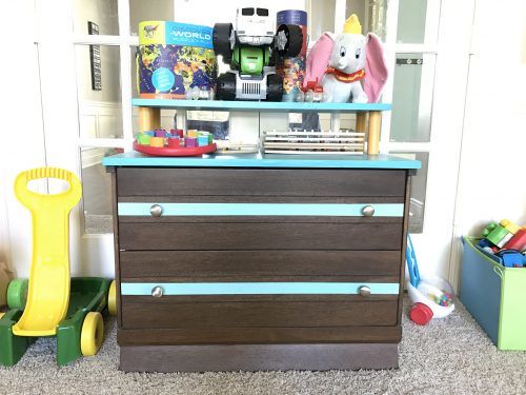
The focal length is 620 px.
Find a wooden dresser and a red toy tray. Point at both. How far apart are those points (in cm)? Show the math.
Wooden dresser: at (261, 260), depth ≈ 162.1 cm
Red toy tray: at (174, 151), depth ≈ 156.4 cm
Difference in the image plane ≈ 35.8 cm
Depth difference = 162.1 − 156.4 = 5.7 cm
Total distance = √(difference in the image plane² + depth difference²) = √(35.8² + 5.7²) = 36.3 cm
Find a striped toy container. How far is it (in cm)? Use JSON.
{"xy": [292, 63], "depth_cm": 177.4}
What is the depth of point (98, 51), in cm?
198.8
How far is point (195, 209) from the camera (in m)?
1.582
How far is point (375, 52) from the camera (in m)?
1.761
